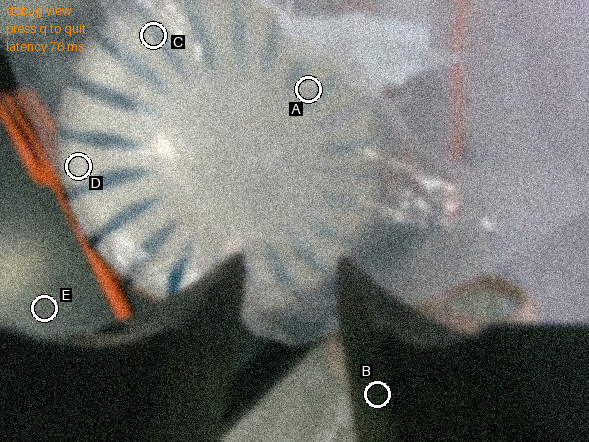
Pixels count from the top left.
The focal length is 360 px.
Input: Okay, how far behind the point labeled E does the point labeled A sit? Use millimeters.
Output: 54
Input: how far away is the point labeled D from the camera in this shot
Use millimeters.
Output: 188
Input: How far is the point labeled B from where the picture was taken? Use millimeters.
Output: 70
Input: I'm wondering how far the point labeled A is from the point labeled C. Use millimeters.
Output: 102
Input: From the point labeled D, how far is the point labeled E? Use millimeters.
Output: 81
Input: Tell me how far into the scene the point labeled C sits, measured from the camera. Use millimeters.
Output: 199
